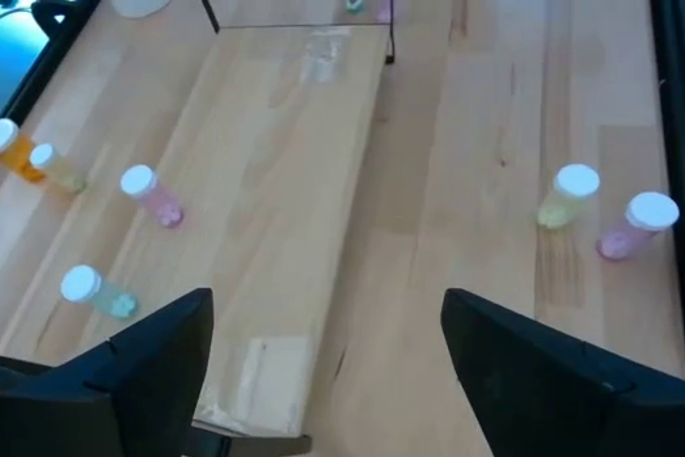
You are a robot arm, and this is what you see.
Could you estimate how far the white cap at (651, 208) is from the camera? Answer in a sentence.
The white cap at (651, 208) sits about 28.1 cm away.
From the jaws, how far left or right is the white cap at (651, 208)? Answer in a sentence.
My estimate is 23.4 cm right.
is the gripper right of the small white-capped bottle at (87, 290)
yes
How far must the jaws travel forward to reach the level of the small white-capped bottle at (87, 290)? Answer in a sentence.
I'd say 16.9 cm.
